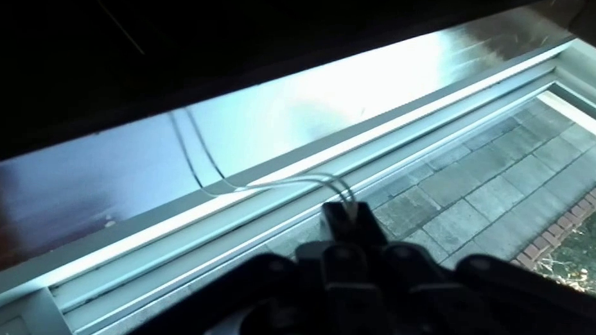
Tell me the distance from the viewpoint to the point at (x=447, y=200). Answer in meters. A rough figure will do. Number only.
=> 2.60
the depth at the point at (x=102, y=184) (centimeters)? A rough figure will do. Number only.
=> 21
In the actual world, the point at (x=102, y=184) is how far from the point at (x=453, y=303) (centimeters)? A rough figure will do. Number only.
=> 16
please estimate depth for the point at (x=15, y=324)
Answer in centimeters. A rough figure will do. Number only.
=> 25
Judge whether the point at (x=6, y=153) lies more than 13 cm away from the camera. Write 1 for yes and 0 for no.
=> 1
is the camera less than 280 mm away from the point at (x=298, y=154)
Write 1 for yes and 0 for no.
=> 0
